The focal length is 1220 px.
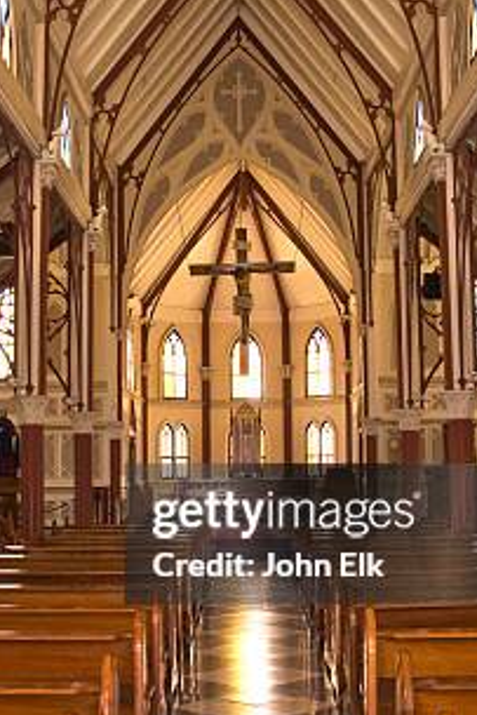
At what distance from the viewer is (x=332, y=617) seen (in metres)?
13.2

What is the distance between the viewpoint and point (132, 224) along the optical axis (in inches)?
1329

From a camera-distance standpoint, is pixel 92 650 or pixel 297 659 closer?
pixel 92 650

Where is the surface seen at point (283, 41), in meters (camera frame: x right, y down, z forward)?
(1.16, -8.17, 31.20)

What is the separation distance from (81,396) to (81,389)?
0.69ft

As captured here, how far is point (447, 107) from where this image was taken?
19907 mm

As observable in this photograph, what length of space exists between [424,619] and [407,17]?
46.1 feet

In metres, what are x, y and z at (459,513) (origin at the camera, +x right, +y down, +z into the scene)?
(3.65, 2.57, 20.37)

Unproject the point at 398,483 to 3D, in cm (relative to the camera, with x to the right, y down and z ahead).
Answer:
(380, 298, 2929)

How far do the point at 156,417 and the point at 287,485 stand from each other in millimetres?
14533

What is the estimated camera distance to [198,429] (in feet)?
154

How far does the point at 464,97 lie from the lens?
18.2 m

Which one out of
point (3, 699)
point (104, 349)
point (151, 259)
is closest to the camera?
point (3, 699)

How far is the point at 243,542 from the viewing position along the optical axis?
28.4m

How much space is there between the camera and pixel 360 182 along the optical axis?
32.7 meters

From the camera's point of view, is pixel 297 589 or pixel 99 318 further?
pixel 99 318

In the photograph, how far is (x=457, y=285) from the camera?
20.2 m

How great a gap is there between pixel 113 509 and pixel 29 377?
12437mm

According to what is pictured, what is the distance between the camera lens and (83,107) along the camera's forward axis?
1027 inches

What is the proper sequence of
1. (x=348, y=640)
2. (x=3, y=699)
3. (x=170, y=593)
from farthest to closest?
(x=170, y=593) → (x=348, y=640) → (x=3, y=699)

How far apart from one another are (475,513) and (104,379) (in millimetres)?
14774

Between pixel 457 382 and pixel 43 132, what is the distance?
813 cm

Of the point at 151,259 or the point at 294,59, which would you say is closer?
the point at 294,59
